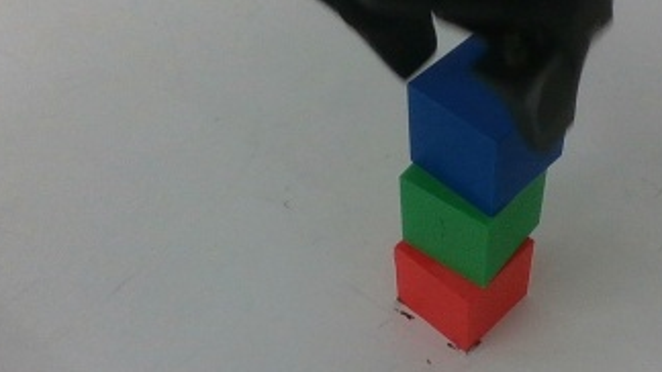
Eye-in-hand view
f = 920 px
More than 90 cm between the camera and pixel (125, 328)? No.
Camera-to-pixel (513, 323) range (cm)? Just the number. 47.7
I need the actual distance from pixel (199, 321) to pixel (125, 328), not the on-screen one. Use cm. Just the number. 3.9
